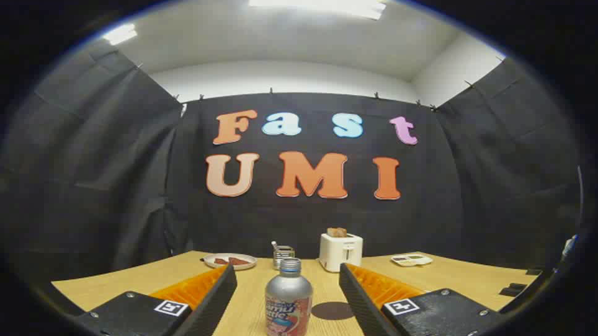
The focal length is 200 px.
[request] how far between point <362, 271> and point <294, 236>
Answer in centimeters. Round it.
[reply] 78 cm
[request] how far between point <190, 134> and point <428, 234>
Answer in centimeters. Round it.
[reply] 157 cm
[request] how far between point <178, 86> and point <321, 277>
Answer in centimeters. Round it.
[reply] 209 cm
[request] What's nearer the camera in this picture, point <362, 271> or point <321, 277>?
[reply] point <362, 271>
